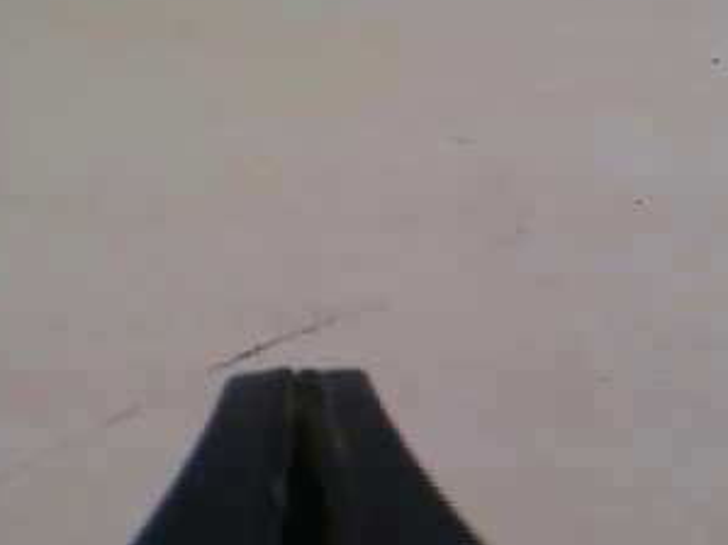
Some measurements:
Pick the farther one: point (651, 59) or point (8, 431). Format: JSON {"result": "point (651, 59)"}
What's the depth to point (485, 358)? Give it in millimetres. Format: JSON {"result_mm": 392}
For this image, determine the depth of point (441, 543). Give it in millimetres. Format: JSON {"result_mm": 86}
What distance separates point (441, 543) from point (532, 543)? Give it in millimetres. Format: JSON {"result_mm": 260}
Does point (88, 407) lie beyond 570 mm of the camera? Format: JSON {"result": false}
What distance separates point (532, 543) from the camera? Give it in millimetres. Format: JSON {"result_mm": 338}
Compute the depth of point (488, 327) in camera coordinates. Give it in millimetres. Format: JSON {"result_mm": 403}
